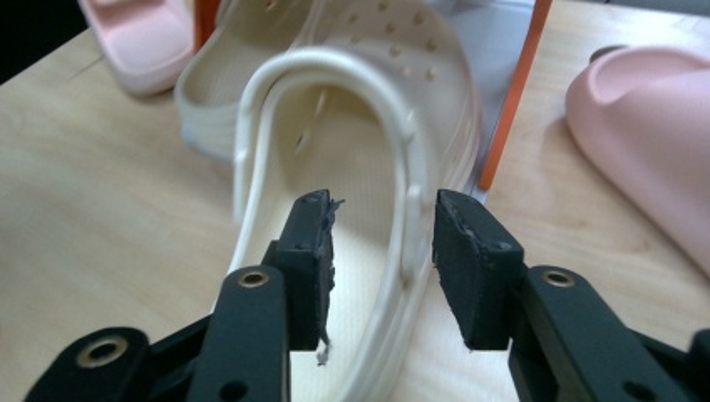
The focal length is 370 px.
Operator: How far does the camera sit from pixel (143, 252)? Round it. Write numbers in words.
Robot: twenty-four centimetres
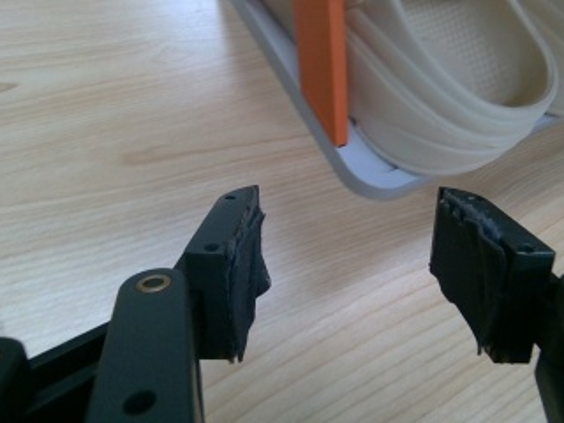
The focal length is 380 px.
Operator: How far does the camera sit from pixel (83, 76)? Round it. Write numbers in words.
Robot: nineteen centimetres
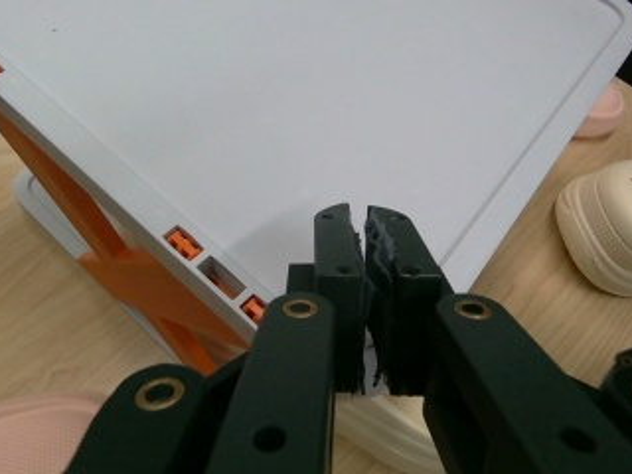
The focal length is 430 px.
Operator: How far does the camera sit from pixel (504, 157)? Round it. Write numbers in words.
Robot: fourteen centimetres
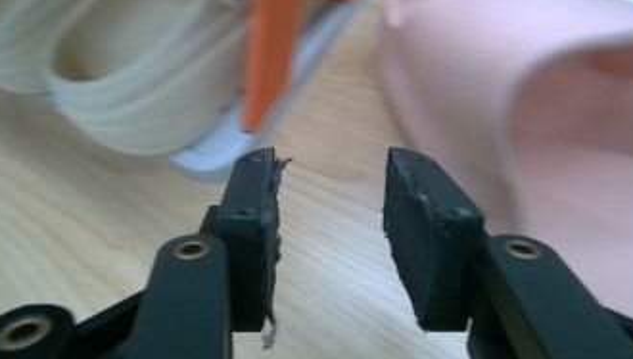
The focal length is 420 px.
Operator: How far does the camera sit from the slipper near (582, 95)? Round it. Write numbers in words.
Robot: nineteen centimetres
